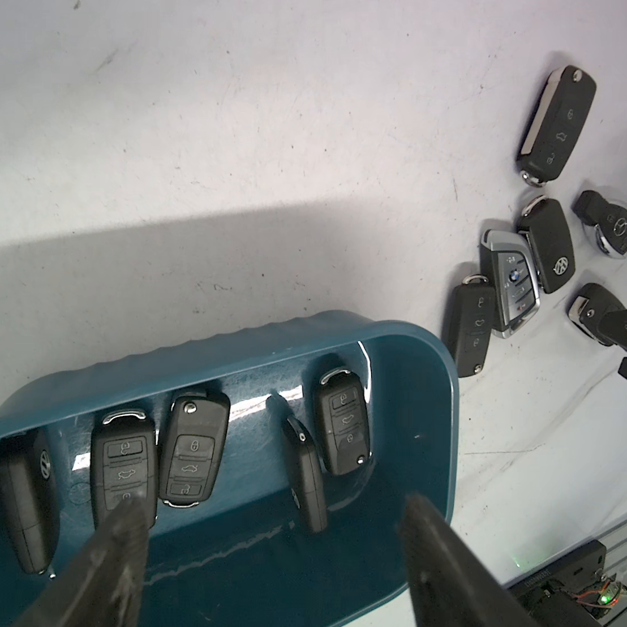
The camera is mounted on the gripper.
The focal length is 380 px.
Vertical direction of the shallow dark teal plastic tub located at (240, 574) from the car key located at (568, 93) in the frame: down
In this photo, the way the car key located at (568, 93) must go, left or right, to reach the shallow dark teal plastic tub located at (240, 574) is left.
